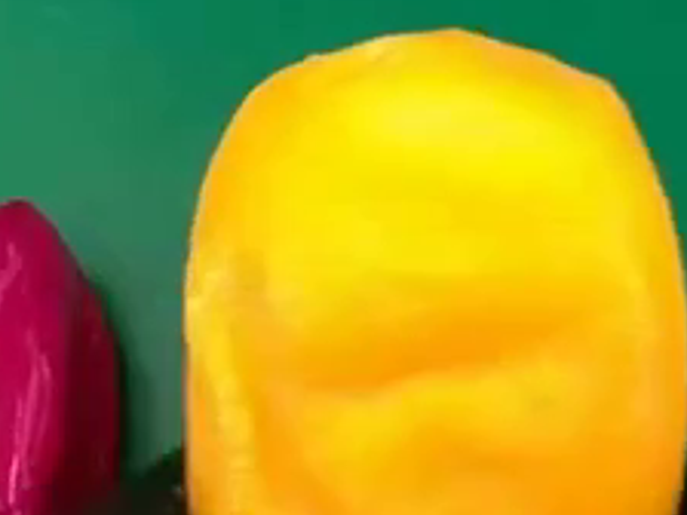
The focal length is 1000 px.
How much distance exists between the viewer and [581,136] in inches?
3.35

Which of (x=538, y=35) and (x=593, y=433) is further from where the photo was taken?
(x=538, y=35)

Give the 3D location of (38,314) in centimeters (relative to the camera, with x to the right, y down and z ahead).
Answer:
(-3.2, 0.6, 10.4)

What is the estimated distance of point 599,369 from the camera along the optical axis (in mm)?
82

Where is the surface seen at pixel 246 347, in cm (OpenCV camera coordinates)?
(-0.8, 0.8, 8.2)

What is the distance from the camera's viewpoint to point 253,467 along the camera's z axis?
0.08 metres

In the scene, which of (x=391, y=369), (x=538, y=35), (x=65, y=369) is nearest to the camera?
(x=391, y=369)

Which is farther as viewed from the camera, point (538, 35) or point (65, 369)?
point (538, 35)

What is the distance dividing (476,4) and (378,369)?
0.273 feet

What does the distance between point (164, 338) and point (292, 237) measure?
52 millimetres

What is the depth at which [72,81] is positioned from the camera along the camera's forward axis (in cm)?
15.0

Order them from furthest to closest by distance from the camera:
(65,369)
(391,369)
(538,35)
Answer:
(538,35), (65,369), (391,369)

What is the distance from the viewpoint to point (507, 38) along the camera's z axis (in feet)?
0.47

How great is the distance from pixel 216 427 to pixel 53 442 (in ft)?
0.08

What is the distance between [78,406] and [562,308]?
0.05 meters

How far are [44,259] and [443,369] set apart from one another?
50 millimetres

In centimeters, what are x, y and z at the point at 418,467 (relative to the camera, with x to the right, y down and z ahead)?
(0.6, 1.7, 8.0)

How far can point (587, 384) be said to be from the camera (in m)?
0.08

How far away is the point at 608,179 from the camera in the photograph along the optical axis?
8.4cm

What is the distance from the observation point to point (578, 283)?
3.24 inches

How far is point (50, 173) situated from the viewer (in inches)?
5.65

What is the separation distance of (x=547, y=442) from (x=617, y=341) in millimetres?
10
